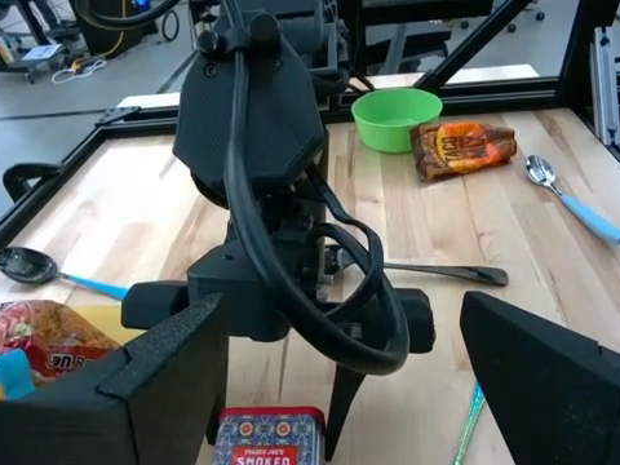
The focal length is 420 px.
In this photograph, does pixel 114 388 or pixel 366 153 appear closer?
pixel 114 388

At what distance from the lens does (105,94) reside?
3501mm

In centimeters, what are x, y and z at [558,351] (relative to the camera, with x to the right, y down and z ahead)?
(4.3, 2.1, 7.2)

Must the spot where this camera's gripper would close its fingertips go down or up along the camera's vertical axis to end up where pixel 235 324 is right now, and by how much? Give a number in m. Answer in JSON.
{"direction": "down", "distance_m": 0.022}

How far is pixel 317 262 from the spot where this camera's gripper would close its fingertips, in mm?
121

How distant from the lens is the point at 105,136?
692 millimetres

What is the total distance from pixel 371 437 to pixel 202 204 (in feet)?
1.114

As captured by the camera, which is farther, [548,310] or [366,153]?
[366,153]

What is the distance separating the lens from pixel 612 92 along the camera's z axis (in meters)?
0.525

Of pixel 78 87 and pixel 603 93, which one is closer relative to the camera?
pixel 603 93

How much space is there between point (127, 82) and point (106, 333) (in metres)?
3.957

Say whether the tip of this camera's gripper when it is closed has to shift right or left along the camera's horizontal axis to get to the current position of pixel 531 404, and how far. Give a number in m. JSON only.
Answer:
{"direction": "right", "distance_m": 0.033}

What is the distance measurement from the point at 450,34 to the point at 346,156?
4.904ft

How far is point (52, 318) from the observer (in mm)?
266

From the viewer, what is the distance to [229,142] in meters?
0.160

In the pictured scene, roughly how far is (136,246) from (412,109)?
0.406 m

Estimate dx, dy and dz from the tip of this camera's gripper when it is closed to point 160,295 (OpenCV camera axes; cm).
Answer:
(-9.9, 1.8, 14.2)

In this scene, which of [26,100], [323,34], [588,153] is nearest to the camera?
[323,34]

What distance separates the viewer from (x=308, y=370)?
0.322 metres

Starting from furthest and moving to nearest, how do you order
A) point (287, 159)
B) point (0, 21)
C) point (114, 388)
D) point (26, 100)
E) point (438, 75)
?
point (0, 21)
point (26, 100)
point (438, 75)
point (287, 159)
point (114, 388)

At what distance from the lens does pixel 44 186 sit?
56.8cm

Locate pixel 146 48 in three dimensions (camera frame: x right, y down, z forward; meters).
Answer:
(-1.744, -1.964, 4.439)

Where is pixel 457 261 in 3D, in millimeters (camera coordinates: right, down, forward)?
(139, 27, 394)

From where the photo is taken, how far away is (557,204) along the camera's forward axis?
440 millimetres

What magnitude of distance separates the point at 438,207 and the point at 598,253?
154mm

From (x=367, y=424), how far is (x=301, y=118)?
0.709ft

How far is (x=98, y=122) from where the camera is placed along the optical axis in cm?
71.5
